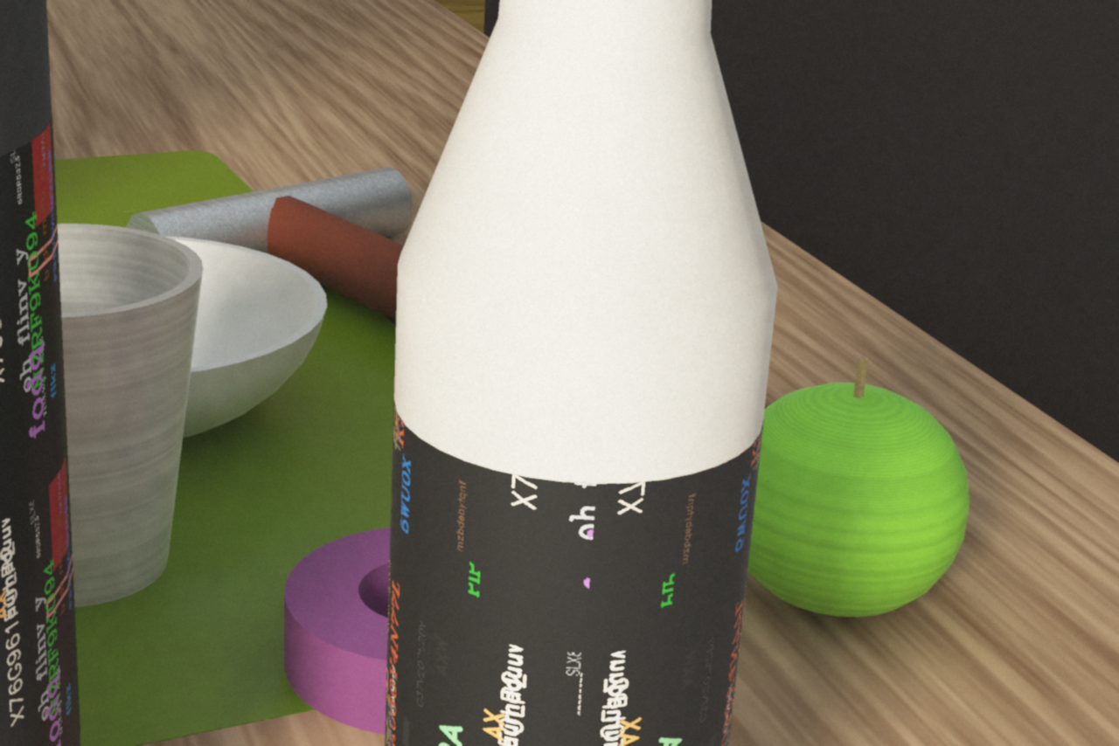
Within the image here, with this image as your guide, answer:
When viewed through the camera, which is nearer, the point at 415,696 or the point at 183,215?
the point at 415,696

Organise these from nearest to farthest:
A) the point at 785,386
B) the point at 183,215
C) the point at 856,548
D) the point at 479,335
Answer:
the point at 479,335, the point at 856,548, the point at 785,386, the point at 183,215

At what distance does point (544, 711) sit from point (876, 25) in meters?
0.787

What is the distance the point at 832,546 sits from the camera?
0.454 m

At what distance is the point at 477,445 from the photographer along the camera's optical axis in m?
0.284

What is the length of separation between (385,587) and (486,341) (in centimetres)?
19.2

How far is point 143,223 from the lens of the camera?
2.192 feet

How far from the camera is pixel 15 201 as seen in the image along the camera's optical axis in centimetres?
28.6

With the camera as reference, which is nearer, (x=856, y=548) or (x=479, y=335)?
(x=479, y=335)

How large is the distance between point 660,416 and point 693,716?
0.057 meters

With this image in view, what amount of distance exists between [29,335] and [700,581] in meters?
0.112

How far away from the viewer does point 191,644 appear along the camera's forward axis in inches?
17.81

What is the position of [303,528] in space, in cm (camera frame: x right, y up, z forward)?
(-6.9, -4.2, 51.0)

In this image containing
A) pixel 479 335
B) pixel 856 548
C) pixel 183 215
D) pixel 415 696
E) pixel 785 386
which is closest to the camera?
pixel 479 335

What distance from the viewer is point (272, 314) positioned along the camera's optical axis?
59.9cm

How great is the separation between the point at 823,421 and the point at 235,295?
0.227 metres

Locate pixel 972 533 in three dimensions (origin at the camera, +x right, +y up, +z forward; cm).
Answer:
(11.6, -4.5, 53.2)

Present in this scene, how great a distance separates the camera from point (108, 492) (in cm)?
45.3

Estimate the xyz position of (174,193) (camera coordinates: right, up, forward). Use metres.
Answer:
(-0.158, 0.074, 0.779)

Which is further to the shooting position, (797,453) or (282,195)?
(282,195)

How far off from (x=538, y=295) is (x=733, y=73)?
3.080ft

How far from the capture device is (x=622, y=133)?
0.891ft

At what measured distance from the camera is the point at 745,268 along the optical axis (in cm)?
28.4
